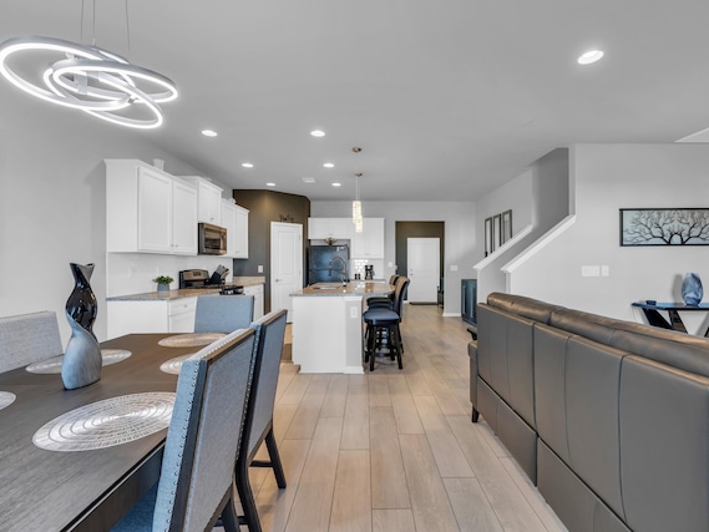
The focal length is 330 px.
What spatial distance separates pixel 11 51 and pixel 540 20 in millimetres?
2541

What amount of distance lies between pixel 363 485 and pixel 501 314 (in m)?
1.25

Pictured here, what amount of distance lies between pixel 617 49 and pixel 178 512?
10.7 ft

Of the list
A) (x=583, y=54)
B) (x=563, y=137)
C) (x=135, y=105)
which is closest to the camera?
(x=583, y=54)

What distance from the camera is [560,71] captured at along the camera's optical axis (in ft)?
7.92

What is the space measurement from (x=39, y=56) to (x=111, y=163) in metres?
1.07

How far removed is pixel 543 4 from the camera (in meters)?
1.76

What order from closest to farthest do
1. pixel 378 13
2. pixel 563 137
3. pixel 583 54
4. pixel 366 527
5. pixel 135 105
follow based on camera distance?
1. pixel 366 527
2. pixel 378 13
3. pixel 583 54
4. pixel 135 105
5. pixel 563 137

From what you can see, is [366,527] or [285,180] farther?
[285,180]

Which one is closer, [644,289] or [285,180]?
[644,289]

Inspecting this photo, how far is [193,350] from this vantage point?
5.83 feet

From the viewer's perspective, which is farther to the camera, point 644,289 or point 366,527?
point 644,289

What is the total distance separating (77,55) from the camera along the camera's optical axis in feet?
5.11

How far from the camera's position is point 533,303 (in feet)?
6.00

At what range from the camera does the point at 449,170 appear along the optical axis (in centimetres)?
501

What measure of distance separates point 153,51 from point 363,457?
293 cm

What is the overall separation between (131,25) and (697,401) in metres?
3.02

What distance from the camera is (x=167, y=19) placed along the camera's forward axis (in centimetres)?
193

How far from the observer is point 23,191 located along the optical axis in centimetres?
257

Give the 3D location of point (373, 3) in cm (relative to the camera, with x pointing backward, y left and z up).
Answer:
(-178, -11, 141)

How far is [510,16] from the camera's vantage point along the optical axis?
187 centimetres

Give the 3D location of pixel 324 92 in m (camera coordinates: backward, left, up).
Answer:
(-2.73, 0.24, 1.42)

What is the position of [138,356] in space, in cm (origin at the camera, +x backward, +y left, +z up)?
(-169, 107, -45)
